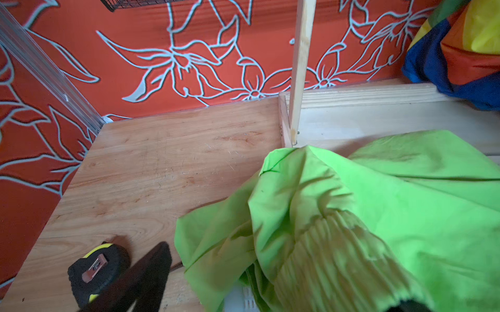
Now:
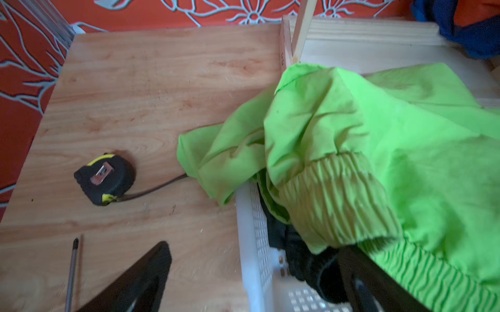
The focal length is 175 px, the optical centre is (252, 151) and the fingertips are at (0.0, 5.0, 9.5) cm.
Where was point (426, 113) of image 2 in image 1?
[432, 192]
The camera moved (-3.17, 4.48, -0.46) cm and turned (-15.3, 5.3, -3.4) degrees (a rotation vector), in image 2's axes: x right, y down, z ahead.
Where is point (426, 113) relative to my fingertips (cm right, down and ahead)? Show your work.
Match in image 1: (432, 192)
Lens distortion: small, but non-square pixels can throw off triangulation
Depth ≈ 18.5 cm
Right of the camera ≈ 18.4 cm
Down from the camera ≈ -3.7 cm
Offset = (right, down, depth) - fingertips = (18.4, -3.7, 18.5) - (0.0, 5.0, 9.5) = (18.4, -8.7, 9.0) cm
Would the fingertips close on that exact spot? no
